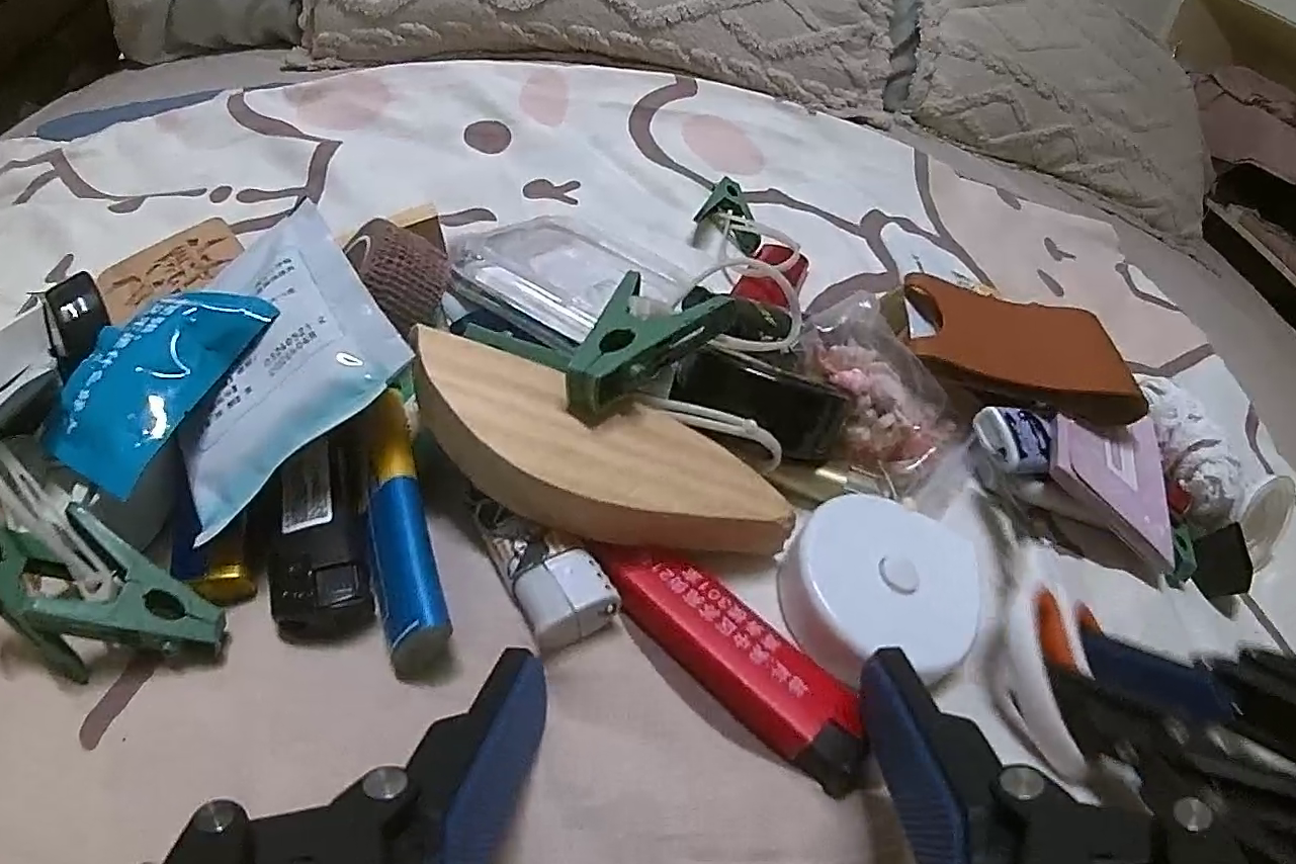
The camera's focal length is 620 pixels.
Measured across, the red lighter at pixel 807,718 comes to 1.9 cm.
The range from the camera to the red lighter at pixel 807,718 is 11.7 cm.
